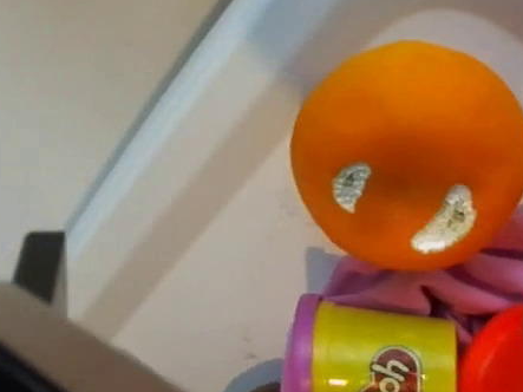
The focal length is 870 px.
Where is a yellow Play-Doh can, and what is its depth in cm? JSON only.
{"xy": [387, 366], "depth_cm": 30.1}
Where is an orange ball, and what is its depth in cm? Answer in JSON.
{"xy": [412, 150], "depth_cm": 26.3}
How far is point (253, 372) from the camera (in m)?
0.40
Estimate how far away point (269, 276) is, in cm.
36.9
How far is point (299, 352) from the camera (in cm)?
32.4
